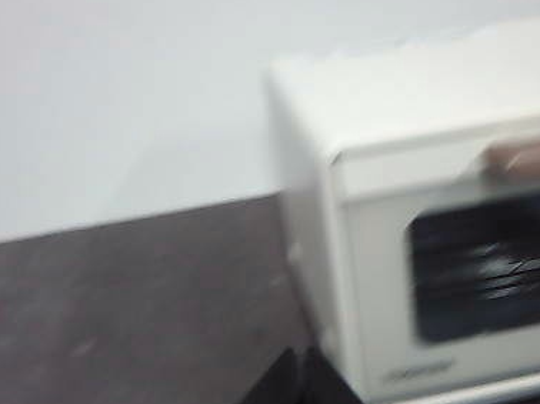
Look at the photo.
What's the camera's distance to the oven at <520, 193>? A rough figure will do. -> 0.34 m.
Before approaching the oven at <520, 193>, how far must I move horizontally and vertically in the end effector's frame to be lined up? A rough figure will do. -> Right: 0.11 m; down: 0.04 m.
